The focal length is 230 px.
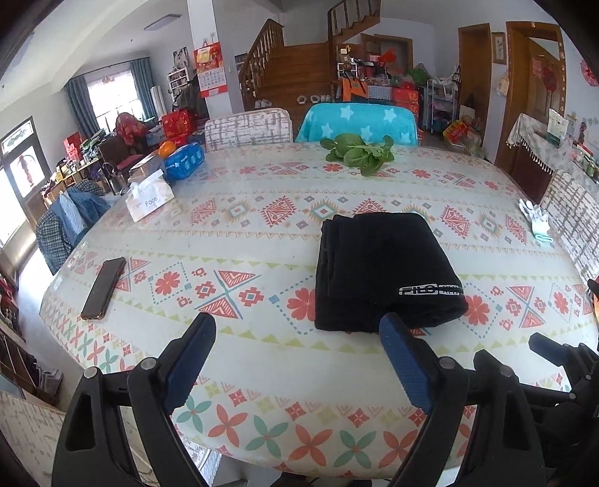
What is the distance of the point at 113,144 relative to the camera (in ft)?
6.898

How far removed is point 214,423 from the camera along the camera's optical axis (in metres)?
0.192

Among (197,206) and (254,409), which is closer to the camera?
(254,409)

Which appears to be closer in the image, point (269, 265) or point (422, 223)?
point (422, 223)

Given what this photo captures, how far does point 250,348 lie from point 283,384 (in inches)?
2.46

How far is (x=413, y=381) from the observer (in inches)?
2.76

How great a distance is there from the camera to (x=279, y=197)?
19.80 inches

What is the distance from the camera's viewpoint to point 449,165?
573mm

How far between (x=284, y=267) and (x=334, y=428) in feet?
0.782

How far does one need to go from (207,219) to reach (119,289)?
0.245 m

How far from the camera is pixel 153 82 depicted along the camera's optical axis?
405.1 centimetres

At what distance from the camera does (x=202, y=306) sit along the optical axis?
12.31 inches

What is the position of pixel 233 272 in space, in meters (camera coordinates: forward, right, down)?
(0.355, -0.102, 0.034)

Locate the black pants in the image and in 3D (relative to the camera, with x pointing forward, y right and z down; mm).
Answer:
[385,270], at (251, 101, 22)

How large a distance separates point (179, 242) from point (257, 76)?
12.669 ft

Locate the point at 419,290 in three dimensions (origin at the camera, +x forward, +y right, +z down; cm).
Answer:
(22.4, 13.2, 4.2)

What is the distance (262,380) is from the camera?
9.13 inches

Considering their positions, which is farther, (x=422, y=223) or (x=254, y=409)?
(x=422, y=223)
